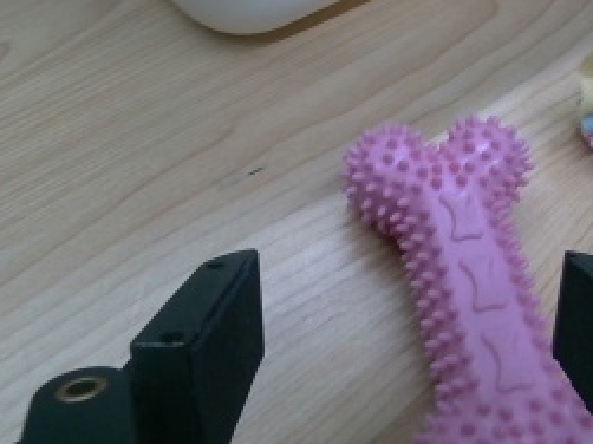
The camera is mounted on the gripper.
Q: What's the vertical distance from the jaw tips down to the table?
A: I'd estimate 4.5 cm.
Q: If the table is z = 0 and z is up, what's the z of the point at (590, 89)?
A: It's 1.9 cm up.
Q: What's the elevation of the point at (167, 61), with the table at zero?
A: It's 0.0 cm up.
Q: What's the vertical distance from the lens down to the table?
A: It's 15.0 cm up.
